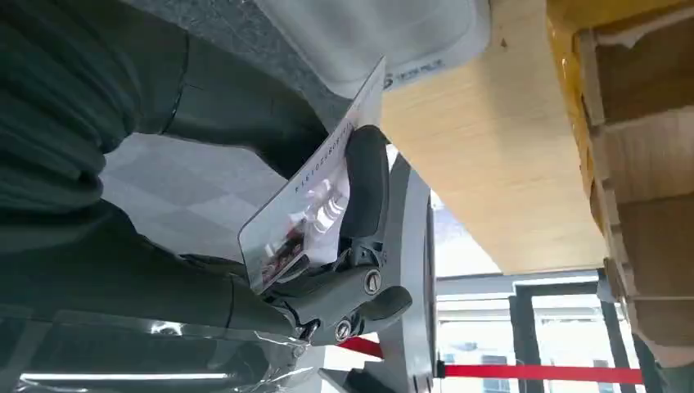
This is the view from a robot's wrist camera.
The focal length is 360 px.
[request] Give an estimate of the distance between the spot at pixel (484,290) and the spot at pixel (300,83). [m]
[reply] 2.466
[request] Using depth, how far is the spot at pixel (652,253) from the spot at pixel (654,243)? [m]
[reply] 0.005
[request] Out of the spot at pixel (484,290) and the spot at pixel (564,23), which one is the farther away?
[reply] spot at pixel (484,290)
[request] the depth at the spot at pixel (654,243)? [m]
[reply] 0.176
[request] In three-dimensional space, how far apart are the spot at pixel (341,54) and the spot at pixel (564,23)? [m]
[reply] 0.092
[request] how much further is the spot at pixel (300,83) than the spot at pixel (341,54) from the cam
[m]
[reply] 1.049
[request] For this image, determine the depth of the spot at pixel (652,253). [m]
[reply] 0.175
